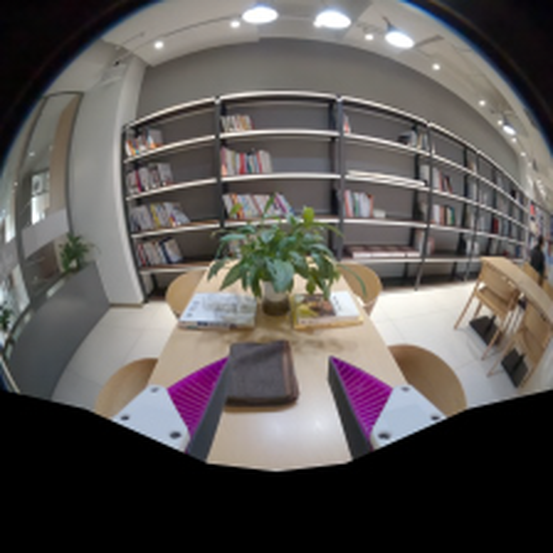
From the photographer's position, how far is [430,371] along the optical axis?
1.633 ft

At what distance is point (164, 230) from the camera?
185.5 cm

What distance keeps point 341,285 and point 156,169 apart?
6.500 feet

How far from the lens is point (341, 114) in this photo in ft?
4.630

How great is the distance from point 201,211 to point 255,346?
1894mm

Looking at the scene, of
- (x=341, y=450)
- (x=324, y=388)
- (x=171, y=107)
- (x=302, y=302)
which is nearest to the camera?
(x=341, y=450)

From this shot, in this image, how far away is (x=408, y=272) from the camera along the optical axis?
243.9cm

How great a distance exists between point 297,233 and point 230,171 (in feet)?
4.815

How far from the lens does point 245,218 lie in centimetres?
197.4

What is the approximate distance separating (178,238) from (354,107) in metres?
2.320

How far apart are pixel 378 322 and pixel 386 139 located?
6.221ft

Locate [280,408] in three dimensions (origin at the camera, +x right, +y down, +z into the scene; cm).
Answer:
(0.7, 29.6, 41.7)

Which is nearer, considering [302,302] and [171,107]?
[302,302]

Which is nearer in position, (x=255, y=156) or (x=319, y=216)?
(x=255, y=156)

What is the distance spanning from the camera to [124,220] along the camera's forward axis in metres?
1.760

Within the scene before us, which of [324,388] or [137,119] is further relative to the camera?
[137,119]

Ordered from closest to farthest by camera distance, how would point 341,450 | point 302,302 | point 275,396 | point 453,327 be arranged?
point 341,450 → point 275,396 → point 302,302 → point 453,327

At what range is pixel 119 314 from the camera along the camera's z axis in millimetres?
1973

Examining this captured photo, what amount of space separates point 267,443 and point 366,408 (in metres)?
0.375

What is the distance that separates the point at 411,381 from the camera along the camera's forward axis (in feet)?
1.800

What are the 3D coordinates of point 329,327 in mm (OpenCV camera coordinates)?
(170, 166, 673)

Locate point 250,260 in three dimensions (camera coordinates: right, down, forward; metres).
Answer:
(-0.074, -0.043, 0.604)

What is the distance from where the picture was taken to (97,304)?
1.843 metres
